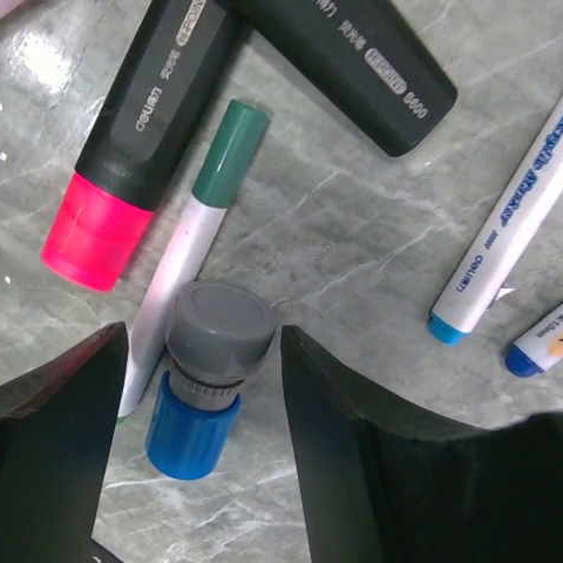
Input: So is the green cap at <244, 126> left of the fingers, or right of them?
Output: I'm going with right.
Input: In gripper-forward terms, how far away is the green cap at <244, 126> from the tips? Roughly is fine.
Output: 4 cm along the approach axis.
